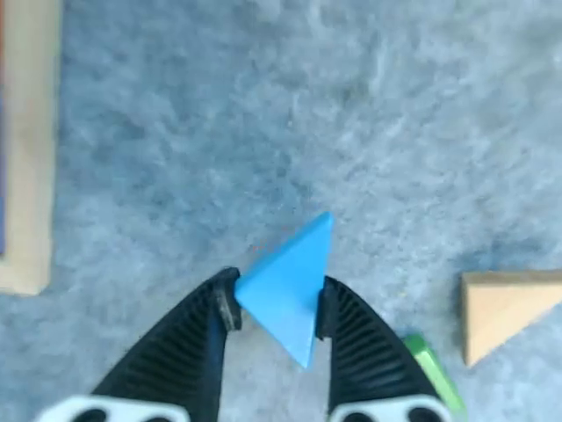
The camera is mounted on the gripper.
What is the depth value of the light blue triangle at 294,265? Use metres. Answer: Around 0.110 metres
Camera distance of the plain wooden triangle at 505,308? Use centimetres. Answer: Around 12.5 centimetres
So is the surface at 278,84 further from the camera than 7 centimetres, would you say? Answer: Yes
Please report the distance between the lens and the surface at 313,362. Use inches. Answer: Around 5.7 inches
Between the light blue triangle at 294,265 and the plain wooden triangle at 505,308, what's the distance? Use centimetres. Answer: Around 7.0 centimetres
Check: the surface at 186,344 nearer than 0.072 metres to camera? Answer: No
